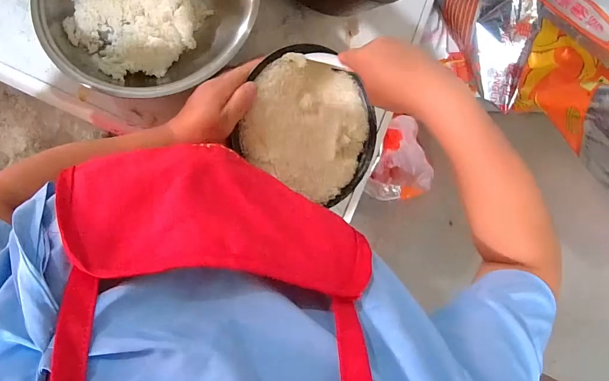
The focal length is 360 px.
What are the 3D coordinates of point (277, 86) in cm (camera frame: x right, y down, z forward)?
(-3.1, -12.2, 41.3)

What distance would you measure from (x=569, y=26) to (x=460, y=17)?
0.243m

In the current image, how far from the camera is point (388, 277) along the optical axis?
24.9cm

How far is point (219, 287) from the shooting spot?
7.54 inches

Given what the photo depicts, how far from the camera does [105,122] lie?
16.55 inches

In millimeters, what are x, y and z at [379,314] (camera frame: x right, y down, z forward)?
(49, 80, 222)

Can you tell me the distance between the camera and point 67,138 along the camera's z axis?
1052 millimetres

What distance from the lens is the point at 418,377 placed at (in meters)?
0.198

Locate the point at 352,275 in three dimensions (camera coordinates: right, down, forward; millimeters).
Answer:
(32, 55, 232)

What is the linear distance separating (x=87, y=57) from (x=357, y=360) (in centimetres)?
43.8

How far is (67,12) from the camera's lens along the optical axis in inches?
13.33

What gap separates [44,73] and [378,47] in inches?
16.52

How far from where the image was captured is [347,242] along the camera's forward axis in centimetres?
25.9

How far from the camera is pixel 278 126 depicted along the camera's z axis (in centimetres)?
42.3

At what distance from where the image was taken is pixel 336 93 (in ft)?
1.468
